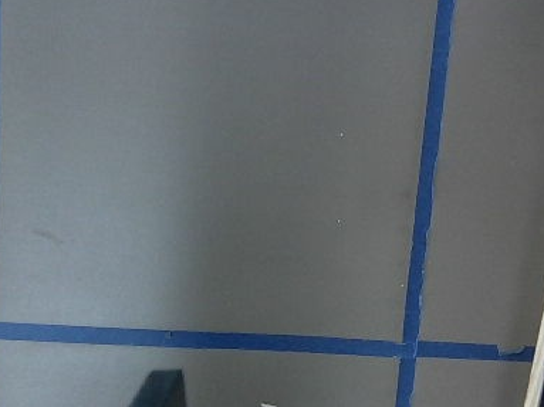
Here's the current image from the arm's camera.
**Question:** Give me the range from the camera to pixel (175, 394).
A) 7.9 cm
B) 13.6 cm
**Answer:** B

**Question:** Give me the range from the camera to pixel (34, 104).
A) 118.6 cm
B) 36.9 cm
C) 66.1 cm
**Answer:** B

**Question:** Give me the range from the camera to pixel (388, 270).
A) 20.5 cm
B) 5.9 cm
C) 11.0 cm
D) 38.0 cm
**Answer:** D

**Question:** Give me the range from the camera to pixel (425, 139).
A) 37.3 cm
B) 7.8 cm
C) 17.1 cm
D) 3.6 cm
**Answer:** A

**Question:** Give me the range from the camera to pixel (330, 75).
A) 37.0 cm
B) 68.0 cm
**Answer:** A

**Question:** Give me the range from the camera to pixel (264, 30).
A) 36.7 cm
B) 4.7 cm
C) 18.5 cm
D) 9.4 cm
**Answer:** A

